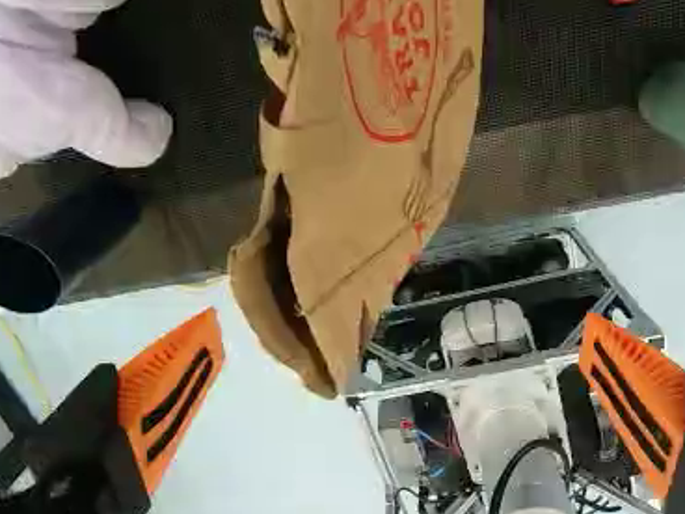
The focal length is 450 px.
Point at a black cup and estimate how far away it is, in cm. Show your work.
Position in the image: (77, 228)
Endpoints: (41, 211), (76, 281)
Span in pixels = sqrt((76 - 41)^2 + (281 - 211)^2) = 78 px
Real span: about 8.0 cm
Depth = focal length * real span / span in pixels = 450 * 8.0 / 78 = 46.2 cm
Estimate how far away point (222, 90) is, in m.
0.505
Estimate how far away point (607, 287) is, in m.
0.877
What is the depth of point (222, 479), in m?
1.702
